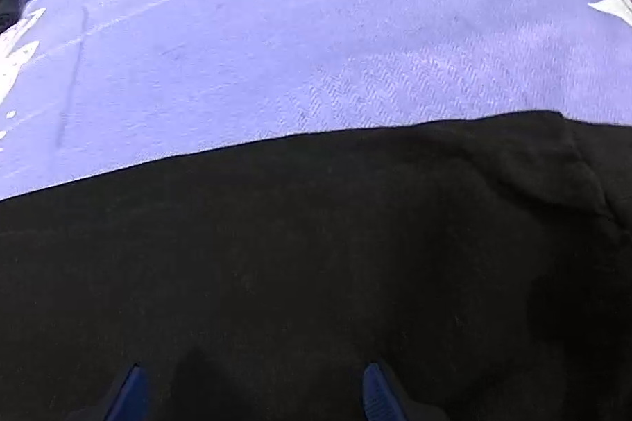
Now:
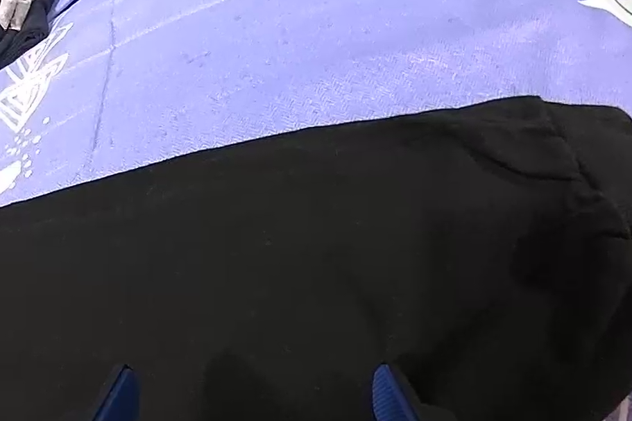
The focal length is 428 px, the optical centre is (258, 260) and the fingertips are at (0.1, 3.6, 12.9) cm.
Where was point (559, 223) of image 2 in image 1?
[582, 266]
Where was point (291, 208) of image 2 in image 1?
[276, 230]
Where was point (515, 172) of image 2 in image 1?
[535, 203]
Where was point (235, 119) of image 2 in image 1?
[214, 121]
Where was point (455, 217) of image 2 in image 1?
[466, 252]
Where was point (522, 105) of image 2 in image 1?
[542, 122]
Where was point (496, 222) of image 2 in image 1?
[513, 261]
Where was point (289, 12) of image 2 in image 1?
[278, 2]
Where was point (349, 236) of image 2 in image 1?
[344, 268]
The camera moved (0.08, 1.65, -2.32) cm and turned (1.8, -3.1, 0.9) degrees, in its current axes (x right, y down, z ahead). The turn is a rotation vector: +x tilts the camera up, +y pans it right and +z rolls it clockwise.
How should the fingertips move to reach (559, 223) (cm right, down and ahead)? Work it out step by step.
In image 1: (582, 266)
Lens distortion: too large to triangulate
Estimated depth ≈ 12.3 cm
Right of the camera ≈ 10.6 cm
Down from the camera ≈ -1.3 cm
Offset = (right, down, depth) - fingertips = (10.6, -1.3, 12.3) - (0.1, 3.6, 12.9) = (10.5, -4.9, -0.6) cm
If I closed now, would that point be between the fingertips? no
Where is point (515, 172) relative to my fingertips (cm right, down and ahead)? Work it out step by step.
In image 1: (535, 203)
Lens distortion: significant, but it mostly cancels in the depth
With the camera's turn undone = (535, 203) rotated by (-1.8, 3.1, -0.9) degrees = (567, 210)
Disparity in x = 567 - 515 = 52 px
Pixels from centre = 567 - 258 = 309 px
Depth = (focal length * move right - pixels from centre * move ahead) / disparity = (428 * 0.08 - 309 * (-2.32)) / 52 = (34.24 - (-716.88)) / 52 = 751.12 / 52 = 14.4 cm
Right of the camera ≈ 10.1 cm
Down from the camera ≈ -3.5 cm
Offset = (right, down, depth) - fingertips = (10.1, -3.5, 14.4) - (0.1, 3.6, 12.9) = (10.0, -7.1, 1.5) cm
If I closed now, would that point be between the fingertips? no
